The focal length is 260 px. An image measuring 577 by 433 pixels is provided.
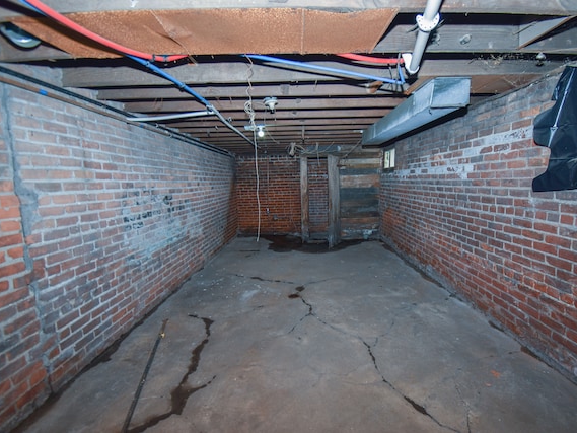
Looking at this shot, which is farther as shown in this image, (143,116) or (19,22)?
(143,116)

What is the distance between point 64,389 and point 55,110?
2.19 m

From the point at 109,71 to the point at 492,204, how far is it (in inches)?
152

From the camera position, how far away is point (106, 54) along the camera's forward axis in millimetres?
1713

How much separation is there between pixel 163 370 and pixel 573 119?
373 cm

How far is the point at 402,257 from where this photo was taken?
16.7ft

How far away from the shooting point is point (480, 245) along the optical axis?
9.54ft

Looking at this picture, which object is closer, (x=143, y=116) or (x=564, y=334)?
(x=564, y=334)

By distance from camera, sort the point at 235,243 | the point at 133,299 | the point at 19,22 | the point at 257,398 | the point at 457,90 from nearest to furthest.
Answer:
the point at 19,22 → the point at 257,398 → the point at 457,90 → the point at 133,299 → the point at 235,243

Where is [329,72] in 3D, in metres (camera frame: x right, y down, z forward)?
(0.32, -1.12, 1.98)

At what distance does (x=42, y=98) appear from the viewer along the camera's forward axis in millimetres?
1991

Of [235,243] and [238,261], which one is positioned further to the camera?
[235,243]

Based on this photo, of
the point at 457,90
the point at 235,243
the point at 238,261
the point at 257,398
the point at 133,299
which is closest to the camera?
the point at 257,398

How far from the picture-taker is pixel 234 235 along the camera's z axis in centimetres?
725

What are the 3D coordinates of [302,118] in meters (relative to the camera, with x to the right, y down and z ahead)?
(0.20, -1.39, 3.62)

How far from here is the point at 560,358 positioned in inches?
79.4

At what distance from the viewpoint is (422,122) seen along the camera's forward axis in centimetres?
294

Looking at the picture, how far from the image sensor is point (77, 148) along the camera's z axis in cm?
225

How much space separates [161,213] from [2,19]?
2.42 meters

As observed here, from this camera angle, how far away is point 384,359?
2.21 metres

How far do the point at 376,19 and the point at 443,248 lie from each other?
328 cm

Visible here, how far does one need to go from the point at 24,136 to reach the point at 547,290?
4.23m

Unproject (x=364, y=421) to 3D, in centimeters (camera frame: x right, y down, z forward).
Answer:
(50, 133, 165)
